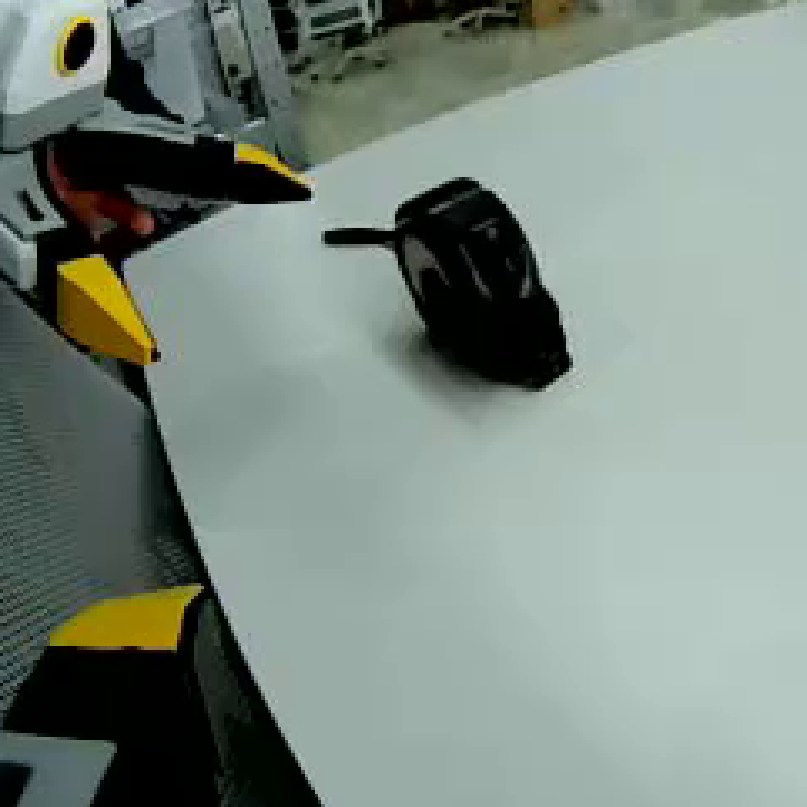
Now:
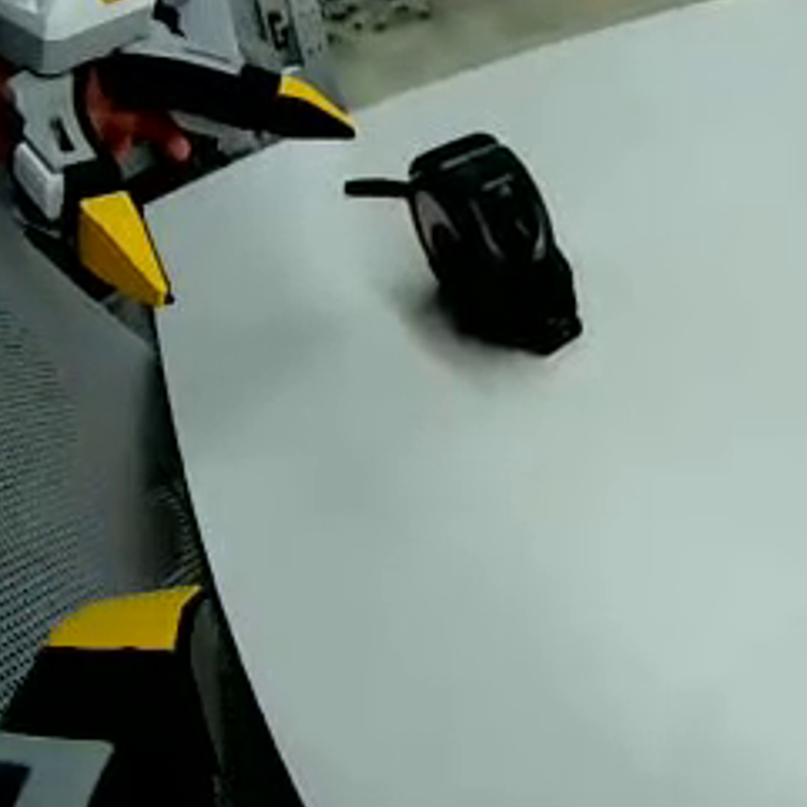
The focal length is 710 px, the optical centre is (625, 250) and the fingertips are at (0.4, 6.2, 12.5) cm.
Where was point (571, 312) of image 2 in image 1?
[561, 347]
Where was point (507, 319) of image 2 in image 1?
[498, 356]
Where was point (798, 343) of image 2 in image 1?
[781, 364]
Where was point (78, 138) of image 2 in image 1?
[47, 208]
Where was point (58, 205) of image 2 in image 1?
[33, 273]
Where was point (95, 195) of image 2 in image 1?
[70, 259]
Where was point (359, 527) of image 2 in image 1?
[368, 561]
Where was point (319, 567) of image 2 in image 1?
[331, 600]
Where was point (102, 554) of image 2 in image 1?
[111, 586]
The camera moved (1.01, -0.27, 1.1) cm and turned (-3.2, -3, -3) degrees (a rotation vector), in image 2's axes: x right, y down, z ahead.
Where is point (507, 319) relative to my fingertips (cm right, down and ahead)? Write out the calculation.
In image 1: (498, 356)
Lens distortion: small
With the camera's turn undone = (498, 356) rotated by (3.2, 3, 3) degrees = (532, 309)
Shift in x = 532 − 507 = 25 px
Pixels from centre = 532 − 625 = -93 px
Depth = (focal length × move right − pixels from centre × move ahead) / shift = (710 × 1.01 − (-93) × 1.1) / 25 = (717.1 − (-102.3)) / 25 = 819.4 / 25 = 32.8 cm
Right of the camera = (x − centre x) × depth / focal length = (507 − 625) × 32.8 / 710 = -5.5 cm
Down from the camera = (y − centre y) × depth / focal length = (319 − 250) × 32.8 / 710 = 3.2 cm
Offset = (right, down, depth) − fingertips = (-5.5, 3.2, 32.8) − (0.4, 6.2, 12.5) = (-5.9, -3.0, 20.3) cm
Between the fingers? no
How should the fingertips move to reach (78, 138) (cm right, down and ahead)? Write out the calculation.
In image 1: (47, 208)
Lens distortion: too large to triangulate
Depth ≈ 21.4 cm
Right of the camera ≈ -21.3 cm
Down from the camera ≈ -4.4 cm
Offset = (right, down, depth) − fingertips = (-21.3, -4.4, 21.4) − (0.4, 6.2, 12.5) = (-21.7, -10.6, 8.9) cm
Between the fingers? no
